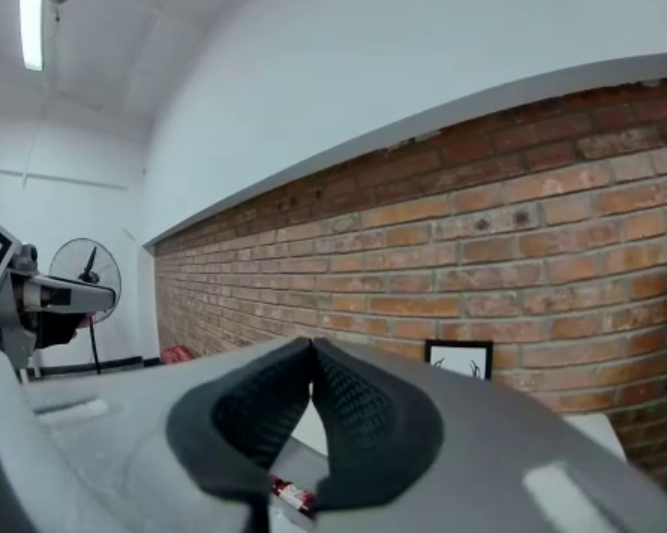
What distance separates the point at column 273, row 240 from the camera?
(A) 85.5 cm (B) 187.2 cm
(A) 85.5 cm
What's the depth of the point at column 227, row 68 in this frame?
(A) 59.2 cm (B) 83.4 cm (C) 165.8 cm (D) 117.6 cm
(B) 83.4 cm
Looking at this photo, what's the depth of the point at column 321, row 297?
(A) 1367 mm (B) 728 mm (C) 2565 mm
(B) 728 mm
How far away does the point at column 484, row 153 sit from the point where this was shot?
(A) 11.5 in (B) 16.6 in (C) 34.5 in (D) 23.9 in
(B) 16.6 in
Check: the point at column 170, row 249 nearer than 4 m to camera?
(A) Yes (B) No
(A) Yes
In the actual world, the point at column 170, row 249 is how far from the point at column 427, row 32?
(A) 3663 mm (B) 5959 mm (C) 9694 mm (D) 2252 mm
(D) 2252 mm
